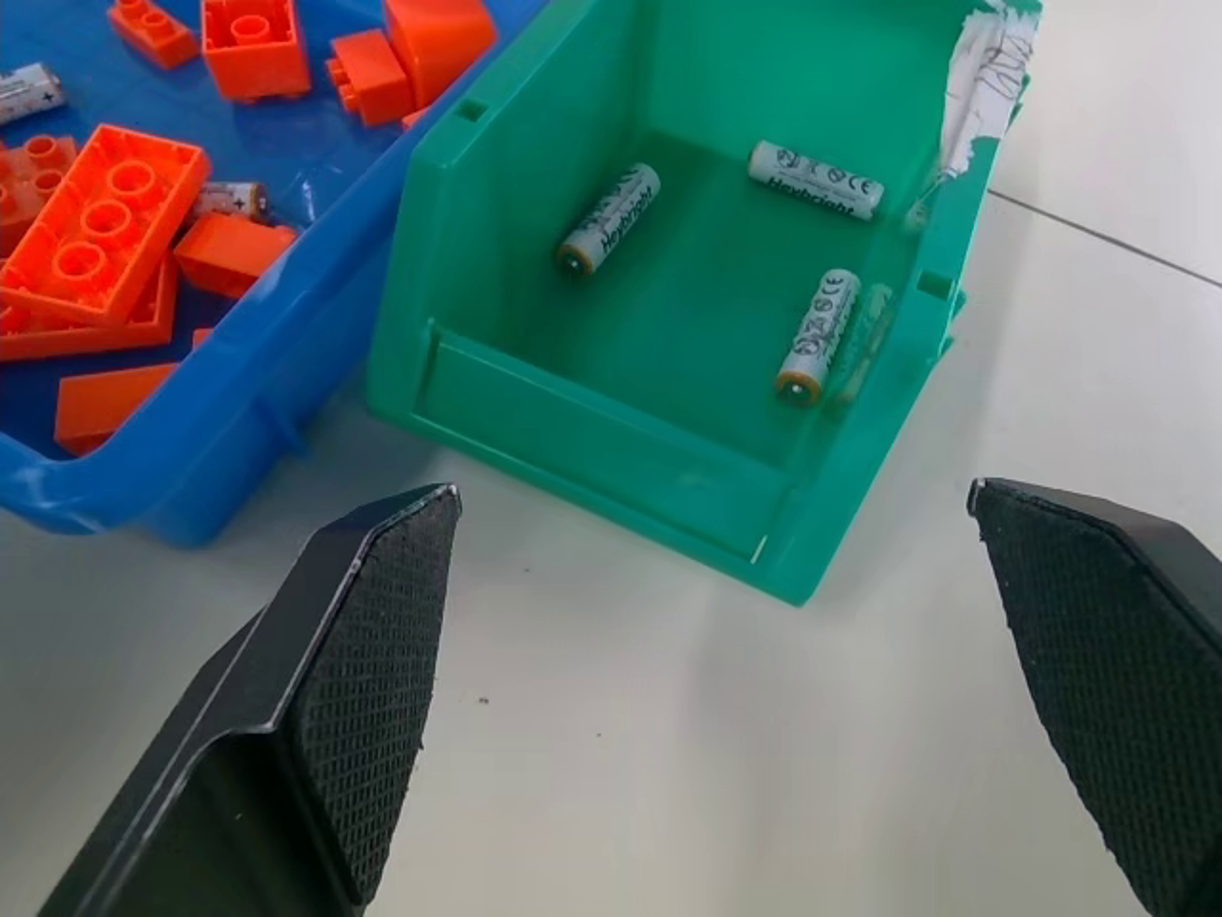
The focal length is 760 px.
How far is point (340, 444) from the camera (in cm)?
20.9
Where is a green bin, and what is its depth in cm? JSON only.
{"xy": [554, 383], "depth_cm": 18.0}
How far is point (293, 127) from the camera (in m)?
0.264
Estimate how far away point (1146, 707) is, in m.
0.068
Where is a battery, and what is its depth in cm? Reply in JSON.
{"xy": [808, 180], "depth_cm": 27.0}
